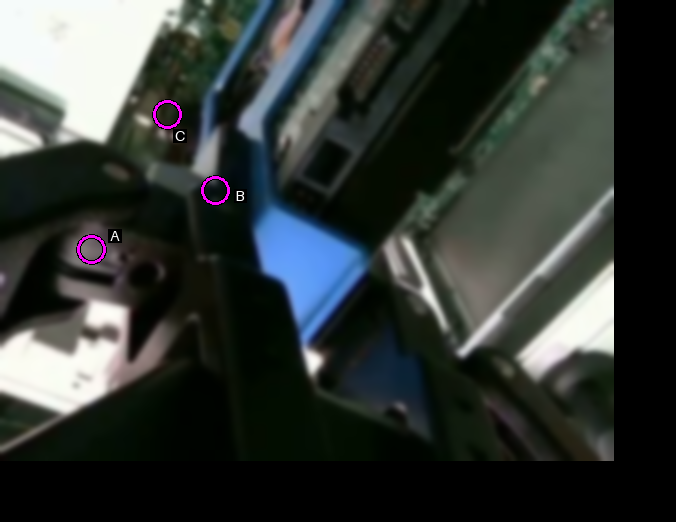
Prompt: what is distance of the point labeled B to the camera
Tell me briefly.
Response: The camera is separated from the point labeled B by 12.2cm.

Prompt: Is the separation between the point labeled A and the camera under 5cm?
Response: Nope

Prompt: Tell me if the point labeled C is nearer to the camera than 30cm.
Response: Nope

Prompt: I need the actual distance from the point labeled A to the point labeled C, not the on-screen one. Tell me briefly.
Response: The 3D distance between the point labeled A and the point labeled C comes to 32.8cm.

